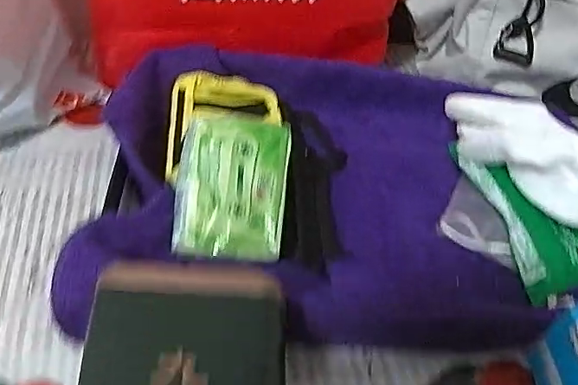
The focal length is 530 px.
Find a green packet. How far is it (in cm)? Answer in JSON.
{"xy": [233, 169], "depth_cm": 26.5}
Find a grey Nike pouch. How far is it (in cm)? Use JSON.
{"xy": [522, 4], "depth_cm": 35.2}
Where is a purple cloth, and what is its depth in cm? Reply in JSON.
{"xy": [392, 305], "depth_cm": 25.5}
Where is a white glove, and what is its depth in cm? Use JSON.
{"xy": [555, 164], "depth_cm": 29.7}
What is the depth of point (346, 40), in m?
0.38
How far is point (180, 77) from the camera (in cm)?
34.6
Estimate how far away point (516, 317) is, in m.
0.27
